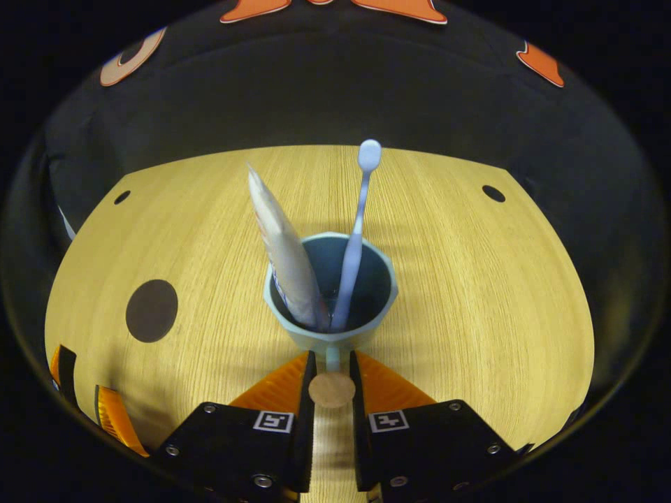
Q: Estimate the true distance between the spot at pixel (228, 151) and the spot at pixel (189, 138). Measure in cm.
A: 11.3
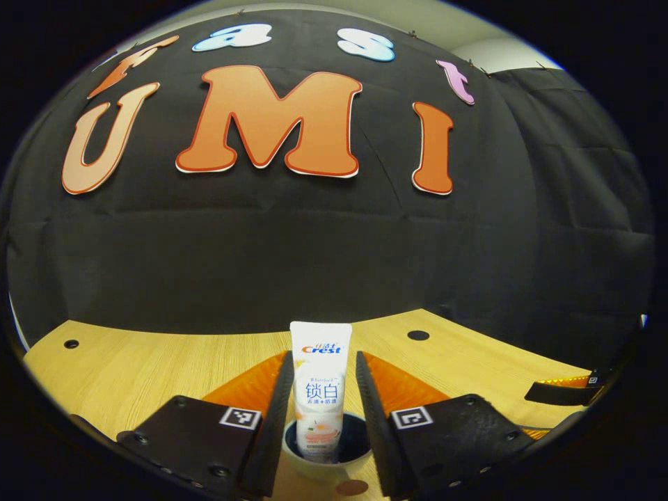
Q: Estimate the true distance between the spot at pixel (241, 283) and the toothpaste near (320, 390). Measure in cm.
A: 35.4
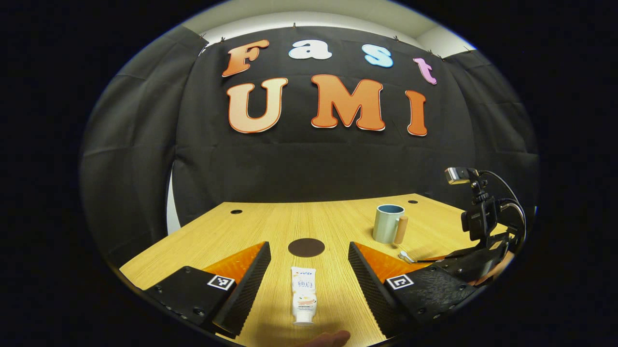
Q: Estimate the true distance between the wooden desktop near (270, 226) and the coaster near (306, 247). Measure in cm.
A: 17.5
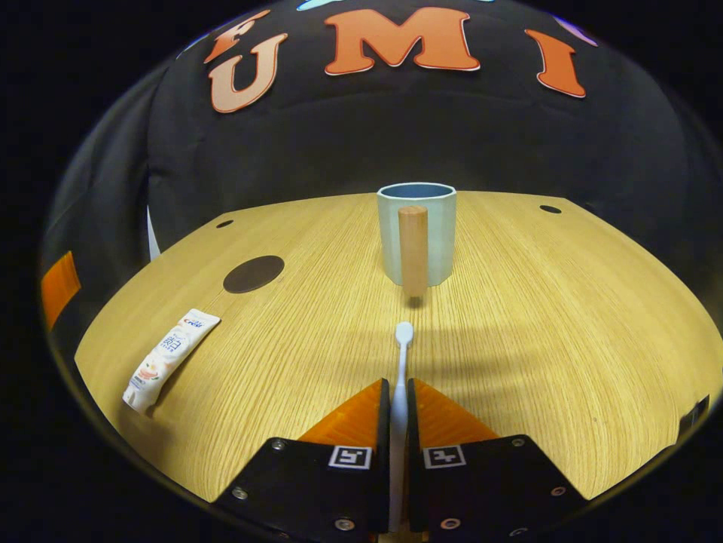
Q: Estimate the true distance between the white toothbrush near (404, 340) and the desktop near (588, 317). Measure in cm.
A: 18.6
